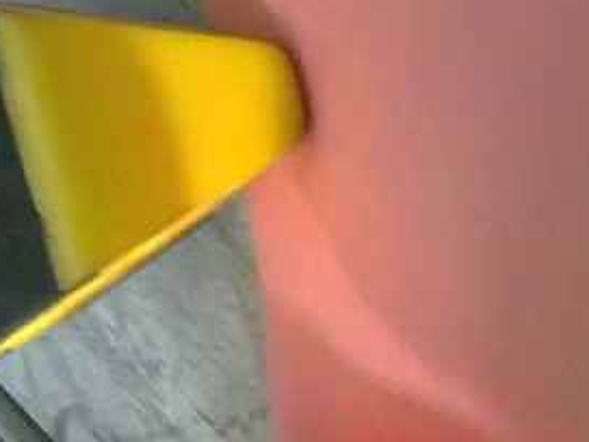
Point [434, 421] is how far from the camera in cm?
11.5
Point [514, 89] is how far from the camera in cm?
8.8
Point [516, 76] is how far from the camera in cm?
8.7
Point [154, 300] is how far from the camera in cm?
21.1
Point [260, 128] is how far from the camera in cm?
11.9
Point [126, 306] is how far from the camera in cm?
23.2
What distance separates point [460, 438] from the camera in cm?
11.0
